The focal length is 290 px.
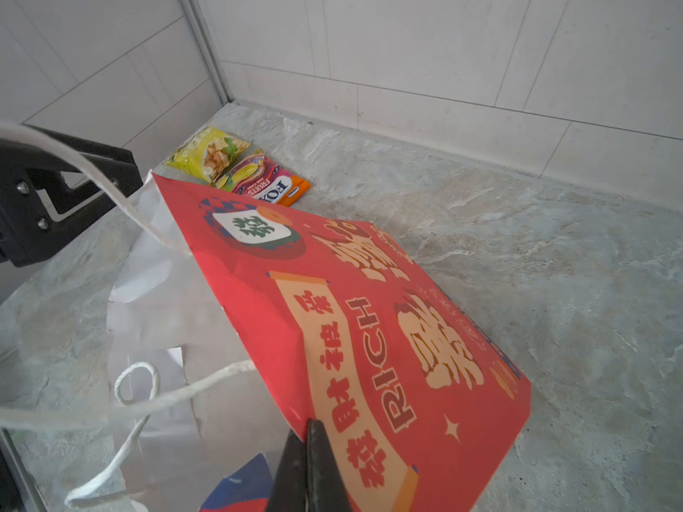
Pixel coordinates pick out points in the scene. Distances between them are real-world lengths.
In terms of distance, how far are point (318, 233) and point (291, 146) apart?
433 mm

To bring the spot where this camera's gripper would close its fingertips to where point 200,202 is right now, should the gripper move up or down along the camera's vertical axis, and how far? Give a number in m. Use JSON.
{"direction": "up", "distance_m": 0.086}

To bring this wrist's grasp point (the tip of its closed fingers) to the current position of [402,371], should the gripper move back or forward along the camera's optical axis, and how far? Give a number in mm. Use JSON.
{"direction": "forward", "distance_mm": 70}

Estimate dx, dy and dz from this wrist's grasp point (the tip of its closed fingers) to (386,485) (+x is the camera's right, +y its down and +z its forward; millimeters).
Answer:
(28, 27, 18)

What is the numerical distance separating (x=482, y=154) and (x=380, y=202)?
19.1 cm

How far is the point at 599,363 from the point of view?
0.337m

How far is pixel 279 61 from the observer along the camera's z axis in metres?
0.618

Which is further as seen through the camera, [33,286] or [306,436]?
[33,286]

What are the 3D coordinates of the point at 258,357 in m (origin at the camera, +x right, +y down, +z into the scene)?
(-0.031, 0.035, 0.102)

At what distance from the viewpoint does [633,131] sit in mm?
413

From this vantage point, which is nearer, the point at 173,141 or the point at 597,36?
the point at 597,36

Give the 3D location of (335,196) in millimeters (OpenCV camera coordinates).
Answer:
(-14, -97, 519)

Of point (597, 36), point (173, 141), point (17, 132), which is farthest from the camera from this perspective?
point (173, 141)

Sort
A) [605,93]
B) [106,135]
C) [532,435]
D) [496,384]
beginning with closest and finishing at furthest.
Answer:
[496,384], [532,435], [605,93], [106,135]

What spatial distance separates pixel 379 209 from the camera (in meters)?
0.490

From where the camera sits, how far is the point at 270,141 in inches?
25.04

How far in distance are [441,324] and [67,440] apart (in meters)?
0.492

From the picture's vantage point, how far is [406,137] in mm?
582

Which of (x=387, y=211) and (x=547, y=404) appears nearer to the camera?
(x=547, y=404)

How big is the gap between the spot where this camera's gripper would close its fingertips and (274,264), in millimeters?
84

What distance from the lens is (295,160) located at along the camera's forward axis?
587 millimetres

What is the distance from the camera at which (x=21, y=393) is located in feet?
1.227

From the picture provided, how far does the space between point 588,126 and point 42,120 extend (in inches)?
35.50

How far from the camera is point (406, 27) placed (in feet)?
1.504

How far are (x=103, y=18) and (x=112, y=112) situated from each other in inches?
6.01

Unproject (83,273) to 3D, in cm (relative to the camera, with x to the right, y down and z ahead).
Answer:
(-49.2, 3.0, 49.0)

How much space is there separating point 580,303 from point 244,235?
40.4cm
